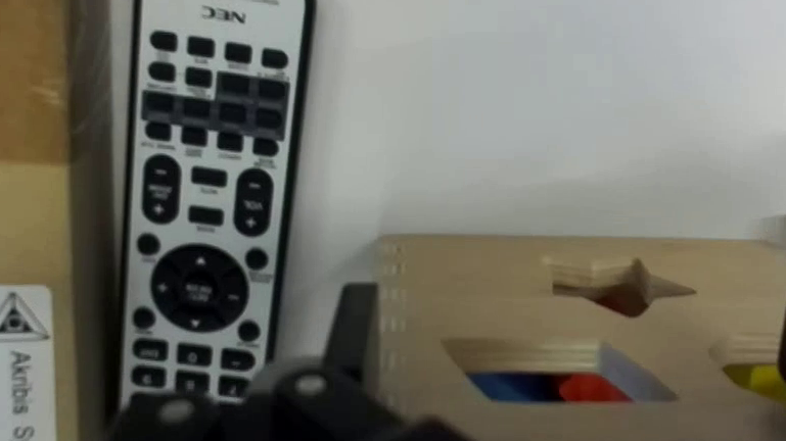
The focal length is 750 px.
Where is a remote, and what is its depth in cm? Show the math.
Pixel: (219, 154)
Endpoints: (128, 174), (293, 182)
Size in the image = sqrt((293 - 128)**2 + (182 - 174)**2) = 165 px
True size ~ 4.7 cm
Depth = focal length * true size / size in the image = 750 * 4.7 / 165 = 21.4 cm
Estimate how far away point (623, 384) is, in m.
0.178
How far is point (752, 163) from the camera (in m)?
0.252
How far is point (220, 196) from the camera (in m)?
0.221
